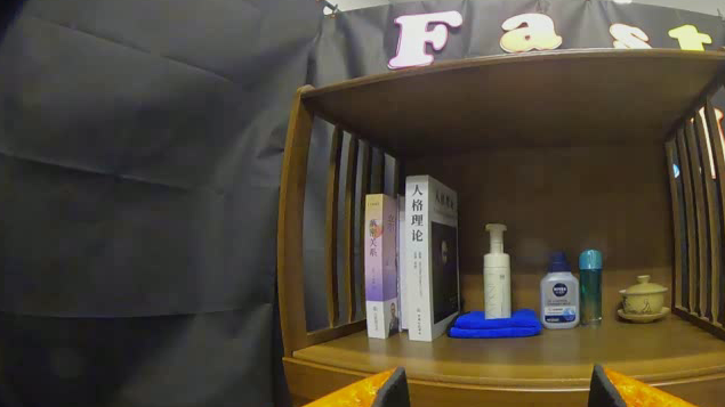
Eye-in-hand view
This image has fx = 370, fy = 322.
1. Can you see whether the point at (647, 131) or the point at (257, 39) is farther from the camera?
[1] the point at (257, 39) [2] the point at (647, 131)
[1] the point at (257, 39)
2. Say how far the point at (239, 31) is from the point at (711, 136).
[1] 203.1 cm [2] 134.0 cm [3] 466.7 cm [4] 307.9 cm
[2] 134.0 cm
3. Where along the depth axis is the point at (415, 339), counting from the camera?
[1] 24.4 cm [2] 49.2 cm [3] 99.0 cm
[2] 49.2 cm
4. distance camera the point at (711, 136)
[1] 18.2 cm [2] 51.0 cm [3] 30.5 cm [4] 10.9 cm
[3] 30.5 cm
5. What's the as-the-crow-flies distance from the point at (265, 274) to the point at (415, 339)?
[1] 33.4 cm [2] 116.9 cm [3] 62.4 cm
[3] 62.4 cm
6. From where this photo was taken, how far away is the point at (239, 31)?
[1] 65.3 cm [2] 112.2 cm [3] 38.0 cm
[2] 112.2 cm
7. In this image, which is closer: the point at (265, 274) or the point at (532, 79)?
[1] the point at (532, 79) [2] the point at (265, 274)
[1] the point at (532, 79)
